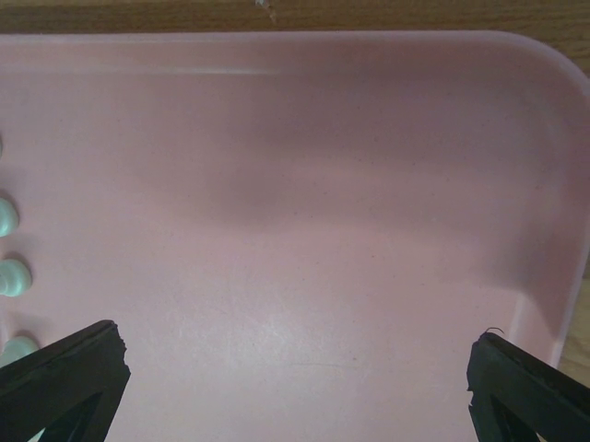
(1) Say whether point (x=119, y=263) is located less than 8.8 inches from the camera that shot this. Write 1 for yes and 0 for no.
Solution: 1
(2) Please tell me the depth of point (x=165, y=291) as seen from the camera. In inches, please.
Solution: 5.4 inches
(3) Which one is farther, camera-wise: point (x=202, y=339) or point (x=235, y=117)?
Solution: point (x=202, y=339)
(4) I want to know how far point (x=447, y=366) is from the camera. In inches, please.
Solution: 4.8 inches
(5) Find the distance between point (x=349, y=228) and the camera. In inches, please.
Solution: 4.6 inches
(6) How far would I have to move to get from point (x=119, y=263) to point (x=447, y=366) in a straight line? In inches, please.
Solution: 5.0 inches
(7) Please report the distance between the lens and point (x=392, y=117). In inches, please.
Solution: 4.2 inches
